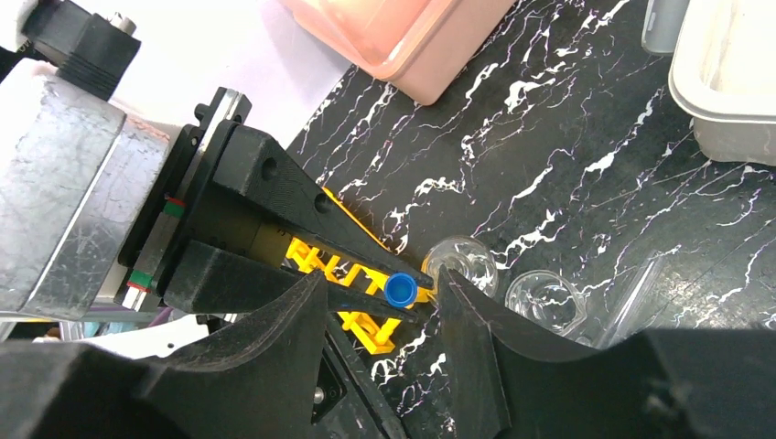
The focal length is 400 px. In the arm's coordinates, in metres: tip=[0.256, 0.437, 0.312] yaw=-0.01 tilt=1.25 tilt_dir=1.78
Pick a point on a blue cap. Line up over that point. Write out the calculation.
Blue cap: at (400, 290)
Going straight down, the gripper lands at: (367, 270)
Gap right in the image ≈ 0.009 m
Gap up in the image ≈ -0.007 m
Image right, in the arm's axes = (cos(yaw), sin(yaw)) = (cos(-0.01), sin(-0.01)) = (1.000, -0.010)
Image up, in the arm's axes = (-sin(yaw), cos(yaw)) = (0.010, 1.000)
Move = gap right × image right + gap up × image up = 0.009 × (1.000, -0.010) + (-0.007) × (0.010, 1.000) = (0.009, -0.007) m
Goal = tip + move = (0.256, 0.437) + (0.009, -0.007) = (0.265, 0.430) m
Distance to move = √(0.009² + (-0.007)²) = 0.011 m
Lined up already (within 0.02 m)? 0.011 < 0.02, so yes
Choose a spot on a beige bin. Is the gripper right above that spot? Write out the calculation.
Beige bin: at (411, 40)
Going straight down, the gripper lands at: (367, 270)
Gap right in the image ≈ -0.068 m (measured in the arm's xy plane; from this camera angle, the point appears right of the landing spot)
Gap up in the image ≈ 0.271 m
Image right, in the arm's axes = (cos(yaw), sin(yaw)) = (cos(-0.01), sin(-0.01)) = (1.000, -0.010)
Image up, in the arm's axes = (-sin(yaw), cos(yaw)) = (0.010, 1.000)
Move = gap right × image right + gap up × image up = -0.068 × (1.000, -0.010) + 0.271 × (0.010, 1.000) = (-0.065, 0.272) m
Goal = tip + move = (0.256, 0.437) + (-0.065, 0.272) = (0.191, 0.709) m
Distance to move = √((-0.065)² + 0.272²) = 0.280 m
Lined up (within 0.02 m)? 0.280 ≥ 0.02, so no
